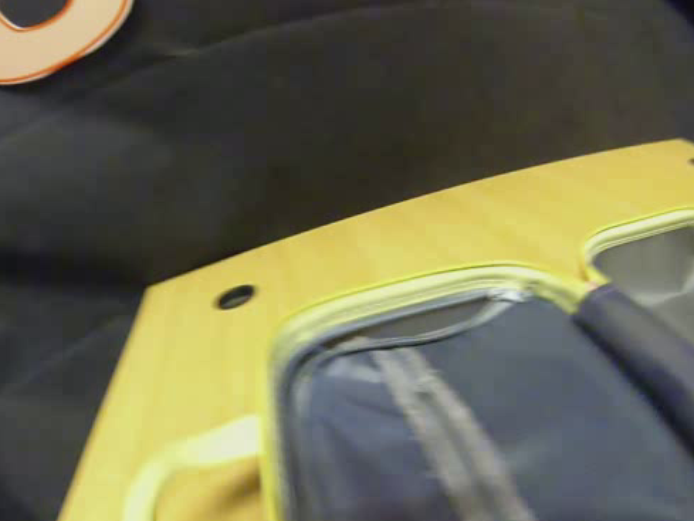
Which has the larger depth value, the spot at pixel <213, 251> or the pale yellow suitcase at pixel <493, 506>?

spot at pixel <213, 251>

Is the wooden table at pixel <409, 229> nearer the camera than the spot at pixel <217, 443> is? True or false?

false

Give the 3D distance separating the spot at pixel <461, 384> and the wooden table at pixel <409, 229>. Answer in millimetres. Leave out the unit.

352

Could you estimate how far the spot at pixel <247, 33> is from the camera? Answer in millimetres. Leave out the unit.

499

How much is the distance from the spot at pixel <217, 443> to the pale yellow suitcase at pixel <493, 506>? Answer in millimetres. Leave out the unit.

147

